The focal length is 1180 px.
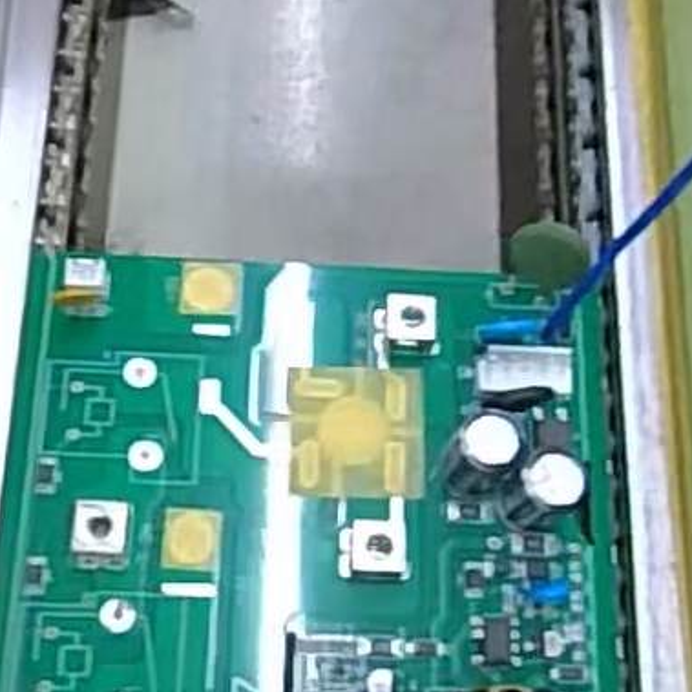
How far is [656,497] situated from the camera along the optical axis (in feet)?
0.784

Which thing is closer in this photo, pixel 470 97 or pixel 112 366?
pixel 112 366

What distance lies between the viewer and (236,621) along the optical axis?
23.0 centimetres

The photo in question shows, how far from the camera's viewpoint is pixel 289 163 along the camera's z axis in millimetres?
380

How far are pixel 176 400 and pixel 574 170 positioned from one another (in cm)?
10.7

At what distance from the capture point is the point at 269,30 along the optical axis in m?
0.394

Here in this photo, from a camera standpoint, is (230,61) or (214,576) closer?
(214,576)

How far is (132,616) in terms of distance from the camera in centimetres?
23.0

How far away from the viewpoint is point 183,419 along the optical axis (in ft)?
0.800

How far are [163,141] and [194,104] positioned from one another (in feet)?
0.052

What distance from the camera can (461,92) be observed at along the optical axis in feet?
1.280

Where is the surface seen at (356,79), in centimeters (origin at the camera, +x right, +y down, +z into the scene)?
(0.4, -8.9, 39.3)

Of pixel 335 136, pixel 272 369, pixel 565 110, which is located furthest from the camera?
pixel 335 136

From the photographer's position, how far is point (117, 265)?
0.252m

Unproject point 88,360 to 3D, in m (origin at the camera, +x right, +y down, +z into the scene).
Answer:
(-0.054, 0.003, 0.245)

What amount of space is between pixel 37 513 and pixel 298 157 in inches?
7.11

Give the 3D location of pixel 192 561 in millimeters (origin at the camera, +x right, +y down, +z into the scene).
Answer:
(-30, 43, 233)

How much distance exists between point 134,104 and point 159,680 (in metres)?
0.221

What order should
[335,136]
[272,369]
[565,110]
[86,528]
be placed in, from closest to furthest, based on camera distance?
[86,528] → [272,369] → [565,110] → [335,136]

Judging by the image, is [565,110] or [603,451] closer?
[603,451]

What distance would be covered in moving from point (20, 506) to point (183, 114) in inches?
7.36

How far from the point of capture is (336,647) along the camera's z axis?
0.230m
